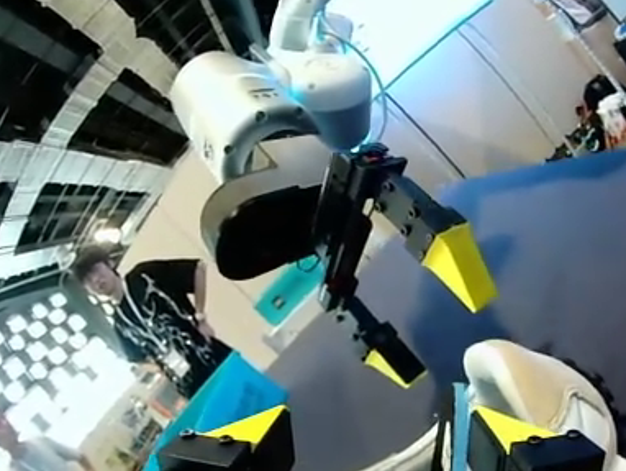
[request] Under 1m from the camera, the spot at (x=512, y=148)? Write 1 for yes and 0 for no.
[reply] 0
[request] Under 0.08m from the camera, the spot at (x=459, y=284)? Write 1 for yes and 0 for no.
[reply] 0
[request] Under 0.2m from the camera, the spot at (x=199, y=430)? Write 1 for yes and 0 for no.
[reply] 0
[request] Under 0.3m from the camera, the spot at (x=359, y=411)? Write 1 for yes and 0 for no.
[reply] 0
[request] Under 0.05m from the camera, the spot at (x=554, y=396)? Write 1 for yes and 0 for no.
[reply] 0
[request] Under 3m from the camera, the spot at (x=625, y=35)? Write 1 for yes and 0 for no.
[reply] 1
